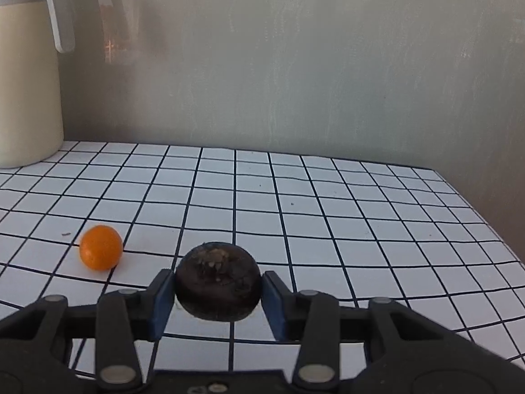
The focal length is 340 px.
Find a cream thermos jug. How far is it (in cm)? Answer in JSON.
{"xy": [21, 22], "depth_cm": 32.2}
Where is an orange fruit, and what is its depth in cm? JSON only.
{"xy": [102, 247], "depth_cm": 24.1}
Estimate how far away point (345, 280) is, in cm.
25.9
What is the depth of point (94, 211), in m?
0.327
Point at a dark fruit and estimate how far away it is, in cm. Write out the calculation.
Pixel: (217, 282)
Endpoints: (217, 242), (217, 320)
Size in the image = 320 - 242 = 78 px
True size ≈ 3.4 cm
Depth = focal length × true size / size in the image = 340 × 3.4 / 78 = 14.8 cm
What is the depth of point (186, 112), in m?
0.496
